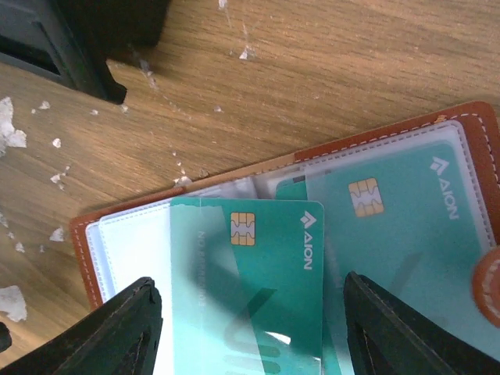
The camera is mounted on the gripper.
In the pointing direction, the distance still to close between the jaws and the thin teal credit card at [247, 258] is 0.4 inches.
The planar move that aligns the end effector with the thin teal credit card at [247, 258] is 0.1 inches left and 0.2 inches up.
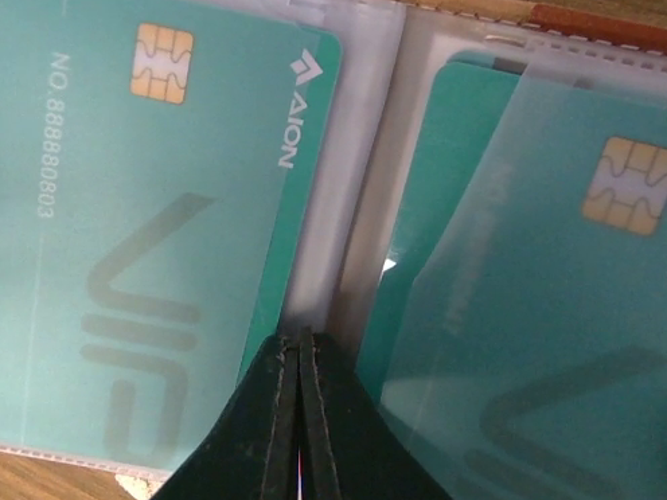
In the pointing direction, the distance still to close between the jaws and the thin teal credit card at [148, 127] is 0.3 inches.
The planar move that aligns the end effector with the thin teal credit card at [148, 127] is 1.0 inches left and 1.7 inches up.
